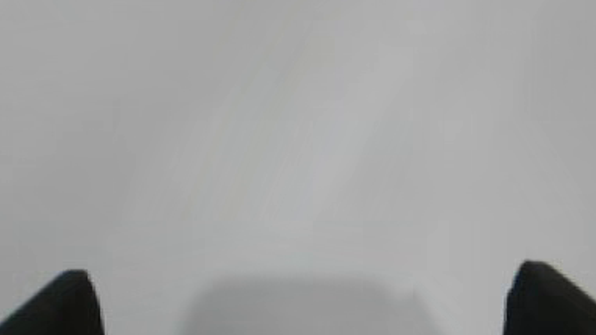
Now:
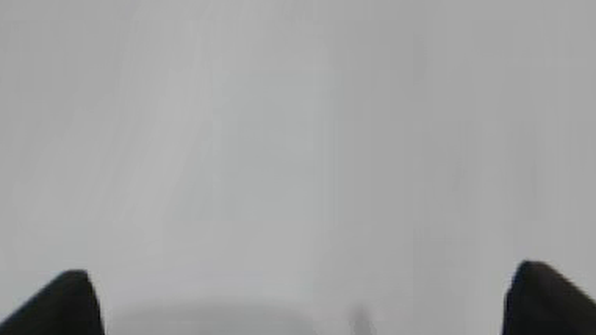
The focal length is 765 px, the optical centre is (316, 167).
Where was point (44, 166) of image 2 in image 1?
[255, 124]
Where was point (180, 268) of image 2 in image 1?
[356, 260]
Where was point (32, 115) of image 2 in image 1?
[256, 71]
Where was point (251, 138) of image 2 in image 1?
[456, 153]
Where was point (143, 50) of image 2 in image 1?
[373, 37]
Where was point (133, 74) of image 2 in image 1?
[359, 58]
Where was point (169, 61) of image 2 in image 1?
[396, 55]
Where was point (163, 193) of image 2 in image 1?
[358, 182]
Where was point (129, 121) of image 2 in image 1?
[343, 102]
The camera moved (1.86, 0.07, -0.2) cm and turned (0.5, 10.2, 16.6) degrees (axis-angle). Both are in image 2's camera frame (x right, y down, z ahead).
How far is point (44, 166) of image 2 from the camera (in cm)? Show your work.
In image 1: (255, 124)
Lens distortion: small
Corrected for the turn = (255, 124) rotated by (-0.5, -10.2, -16.6) degrees = (107, 169)
Shift in x = 107 - 44 = 63 px
Pixels from centre = 107 - 316 = -209 px
Depth = (focal length · move right - pixels from centre · move ahead) / shift = (765 · 1.86 - (-209) · (-0.2)) / 63 = (1422.9 - 41.8) / 63 = 1381.1 / 63 = 21.9 cm
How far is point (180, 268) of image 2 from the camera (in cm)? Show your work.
In image 1: (356, 260)
Lens distortion: small
Corrected for the turn = (356, 260) rotated by (-0.5, -10.2, -16.6) degrees = (247, 271)
Shift in x = 247 - 180 = 67 px
Pixels from centre = 247 - 316 = -69 px
Depth = (focal length · move right - pixels from centre · move ahead) / shift = (765 · 1.86 - (-69) · (-0.2)) / 67 = (1422.9 - 13.8) / 67 = 1409.1 / 67 = 21.0 cm
